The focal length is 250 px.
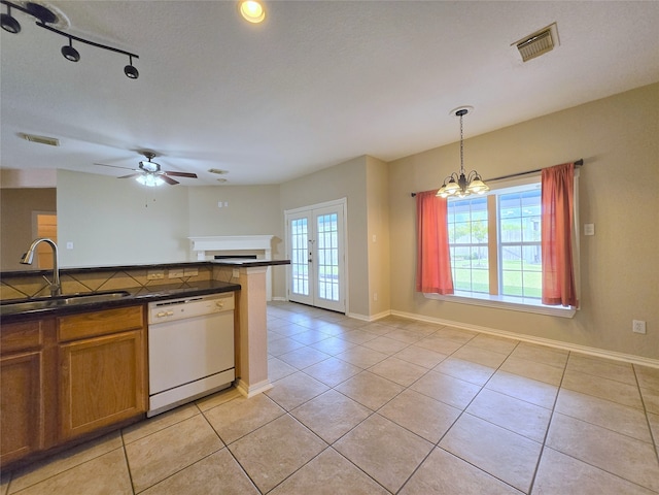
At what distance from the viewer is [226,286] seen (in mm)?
2158

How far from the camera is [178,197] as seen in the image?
595 cm

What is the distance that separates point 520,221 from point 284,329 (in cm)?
364

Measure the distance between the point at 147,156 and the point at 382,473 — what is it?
16.0 feet

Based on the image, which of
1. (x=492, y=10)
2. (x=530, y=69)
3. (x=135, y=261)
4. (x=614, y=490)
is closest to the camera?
(x=614, y=490)

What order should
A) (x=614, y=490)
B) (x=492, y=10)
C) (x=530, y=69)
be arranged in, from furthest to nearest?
(x=530, y=69) > (x=492, y=10) > (x=614, y=490)

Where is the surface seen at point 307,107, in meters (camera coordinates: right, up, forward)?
(-0.24, 1.51, 2.76)

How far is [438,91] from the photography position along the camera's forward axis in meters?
2.49

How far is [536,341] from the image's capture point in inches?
122

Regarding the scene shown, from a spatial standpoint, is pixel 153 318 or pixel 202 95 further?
pixel 202 95

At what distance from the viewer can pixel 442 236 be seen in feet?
12.5

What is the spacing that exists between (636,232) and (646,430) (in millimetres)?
1904

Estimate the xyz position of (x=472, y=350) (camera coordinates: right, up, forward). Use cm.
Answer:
(165, -119, 295)

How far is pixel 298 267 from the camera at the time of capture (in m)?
5.66

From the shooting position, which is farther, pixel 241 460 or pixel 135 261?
pixel 135 261

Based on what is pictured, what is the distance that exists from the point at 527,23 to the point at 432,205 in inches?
91.1

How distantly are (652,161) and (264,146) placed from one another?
4375mm

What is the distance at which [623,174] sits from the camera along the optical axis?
2.60m

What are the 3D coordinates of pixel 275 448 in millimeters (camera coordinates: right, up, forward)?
(-334, -1237, 1573)

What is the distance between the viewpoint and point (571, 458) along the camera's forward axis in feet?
4.81

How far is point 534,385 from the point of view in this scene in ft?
7.26

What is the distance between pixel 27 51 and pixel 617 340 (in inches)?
229

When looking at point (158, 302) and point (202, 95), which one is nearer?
point (158, 302)
